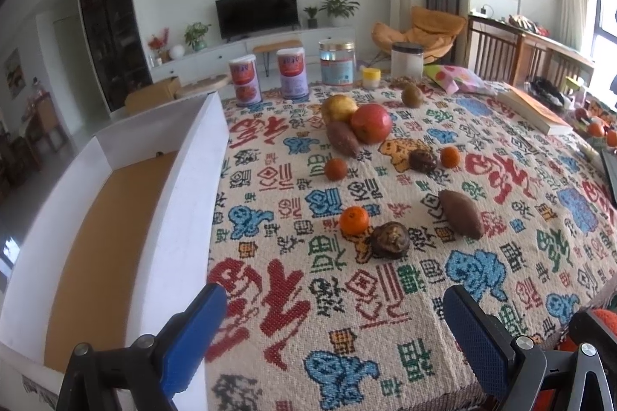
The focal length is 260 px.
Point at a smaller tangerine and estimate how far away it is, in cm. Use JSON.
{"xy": [354, 222], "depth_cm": 28.3}
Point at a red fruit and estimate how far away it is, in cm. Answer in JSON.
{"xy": [370, 122], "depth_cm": 38.5}
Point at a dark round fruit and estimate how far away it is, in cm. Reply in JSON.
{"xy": [420, 160], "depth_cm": 36.0}
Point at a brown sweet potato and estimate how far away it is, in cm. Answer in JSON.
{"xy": [342, 139], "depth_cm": 38.9}
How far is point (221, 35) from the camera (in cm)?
220.8
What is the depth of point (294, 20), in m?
2.279
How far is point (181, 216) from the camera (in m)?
0.228
